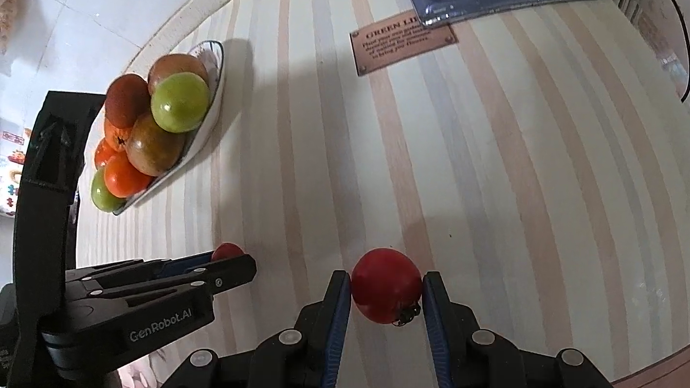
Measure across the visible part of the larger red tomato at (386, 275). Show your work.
Actual size: about 3.3 cm
Edge pixels: (381, 324), (389, 248)
Apparent size = sqrt((389 - 381)^2 + (324 - 248)^2) = 76 px
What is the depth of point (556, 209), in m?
0.141
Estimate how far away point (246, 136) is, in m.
0.227
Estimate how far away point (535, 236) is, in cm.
14.3
